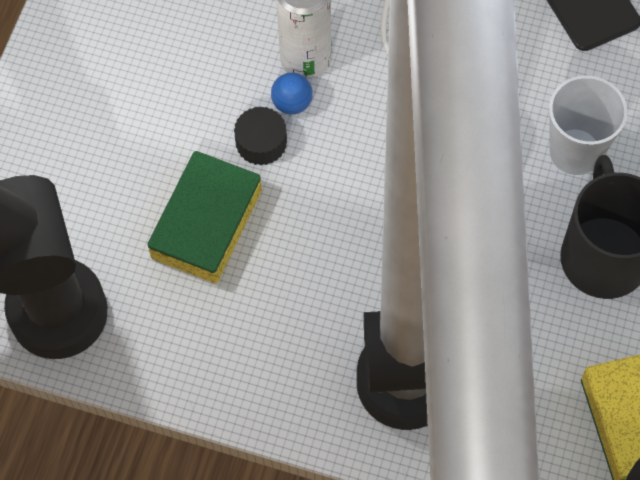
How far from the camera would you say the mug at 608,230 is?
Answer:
roughly 1.58 meters
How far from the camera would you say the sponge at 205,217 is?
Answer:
roughly 1.55 meters
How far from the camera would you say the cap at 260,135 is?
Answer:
roughly 1.60 meters
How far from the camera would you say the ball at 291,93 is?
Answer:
roughly 1.60 meters
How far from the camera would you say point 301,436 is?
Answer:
roughly 1.50 meters
